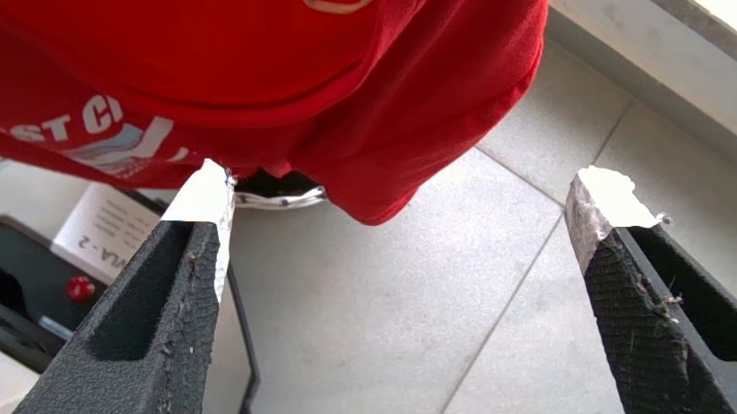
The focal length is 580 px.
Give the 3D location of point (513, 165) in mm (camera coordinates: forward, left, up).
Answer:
(887, -220, 63)

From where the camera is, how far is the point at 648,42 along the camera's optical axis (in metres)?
0.799

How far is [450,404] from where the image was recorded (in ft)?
2.827

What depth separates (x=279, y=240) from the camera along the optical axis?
0.874 m

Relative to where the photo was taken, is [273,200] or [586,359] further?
[586,359]

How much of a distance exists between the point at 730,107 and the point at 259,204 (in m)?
0.669

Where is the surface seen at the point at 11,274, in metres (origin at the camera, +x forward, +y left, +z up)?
(0.630, 0.398, -0.075)

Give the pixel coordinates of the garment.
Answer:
(227,42)

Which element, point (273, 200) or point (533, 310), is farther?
point (533, 310)

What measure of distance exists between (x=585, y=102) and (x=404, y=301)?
0.411m

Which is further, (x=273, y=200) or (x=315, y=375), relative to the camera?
(x=315, y=375)

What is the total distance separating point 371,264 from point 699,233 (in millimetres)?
507

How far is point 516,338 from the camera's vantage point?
87.2 centimetres

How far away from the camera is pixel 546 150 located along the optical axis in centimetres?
88.7

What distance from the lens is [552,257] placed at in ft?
2.891

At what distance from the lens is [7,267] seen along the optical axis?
2.067ft

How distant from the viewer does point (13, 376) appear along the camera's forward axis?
40.5 centimetres

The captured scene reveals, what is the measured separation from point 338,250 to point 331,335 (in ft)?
0.420
